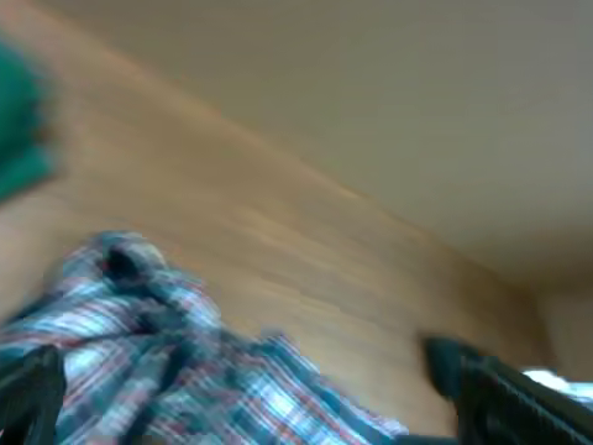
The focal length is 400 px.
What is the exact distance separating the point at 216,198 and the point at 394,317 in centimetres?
35.2

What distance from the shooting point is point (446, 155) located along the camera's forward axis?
647mm

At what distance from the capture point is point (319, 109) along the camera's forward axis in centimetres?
57.5

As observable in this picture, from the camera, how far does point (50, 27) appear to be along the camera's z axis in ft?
1.553

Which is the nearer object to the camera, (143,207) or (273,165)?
(143,207)

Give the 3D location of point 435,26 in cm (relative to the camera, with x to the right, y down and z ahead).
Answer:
(15.8, -22.5, 47.3)

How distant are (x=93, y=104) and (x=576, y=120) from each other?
2.126 feet

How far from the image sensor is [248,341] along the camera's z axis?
1.553 ft

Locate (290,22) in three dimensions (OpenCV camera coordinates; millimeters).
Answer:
(-8, -234, 470)

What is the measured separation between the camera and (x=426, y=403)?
627mm

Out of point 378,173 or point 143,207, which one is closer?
point 143,207

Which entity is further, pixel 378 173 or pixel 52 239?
pixel 378 173

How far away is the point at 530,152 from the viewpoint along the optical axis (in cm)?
63.9

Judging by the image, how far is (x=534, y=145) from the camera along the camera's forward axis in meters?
0.624

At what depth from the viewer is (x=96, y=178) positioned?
1.441 ft

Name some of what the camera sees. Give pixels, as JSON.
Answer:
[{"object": "plaid cloth", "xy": [150, 359]}]

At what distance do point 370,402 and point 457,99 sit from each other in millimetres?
426

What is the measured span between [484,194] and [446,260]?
0.621 ft
